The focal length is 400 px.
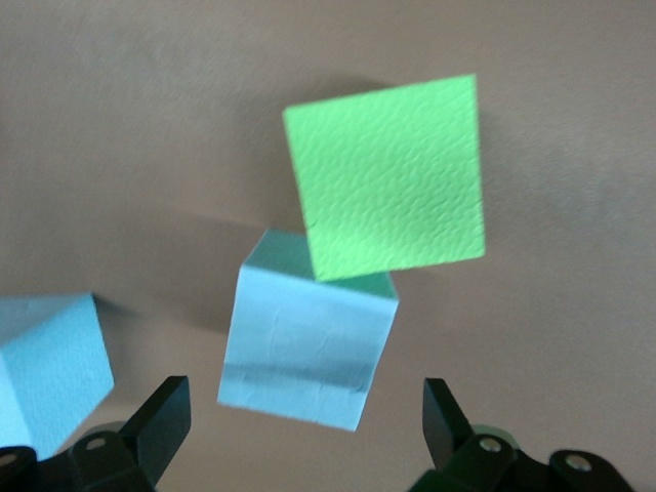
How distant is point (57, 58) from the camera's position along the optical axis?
0.590ft

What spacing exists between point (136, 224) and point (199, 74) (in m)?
0.081

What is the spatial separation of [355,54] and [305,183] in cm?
8.1

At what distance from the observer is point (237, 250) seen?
0.205 meters

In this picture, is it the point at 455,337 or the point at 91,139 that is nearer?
the point at 91,139

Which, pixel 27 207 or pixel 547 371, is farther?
pixel 547 371

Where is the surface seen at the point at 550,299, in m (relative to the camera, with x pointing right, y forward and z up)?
(0.116, 0.208, -0.026)

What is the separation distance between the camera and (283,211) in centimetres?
19.8

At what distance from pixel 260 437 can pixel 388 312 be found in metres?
0.143

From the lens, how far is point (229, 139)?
0.618ft

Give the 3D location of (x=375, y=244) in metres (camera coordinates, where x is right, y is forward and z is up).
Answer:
(0.015, 0.138, 0.002)

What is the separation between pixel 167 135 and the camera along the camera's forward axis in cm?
18.8

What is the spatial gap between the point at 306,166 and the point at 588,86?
14.1cm

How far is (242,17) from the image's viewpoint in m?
0.173

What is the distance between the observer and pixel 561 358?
0.219 metres

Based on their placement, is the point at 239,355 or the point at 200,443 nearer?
the point at 239,355

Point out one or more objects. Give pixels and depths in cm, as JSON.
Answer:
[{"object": "loose blue block", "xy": [309, 343], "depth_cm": 15.3}]

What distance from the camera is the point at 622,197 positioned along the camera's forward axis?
0.192 m
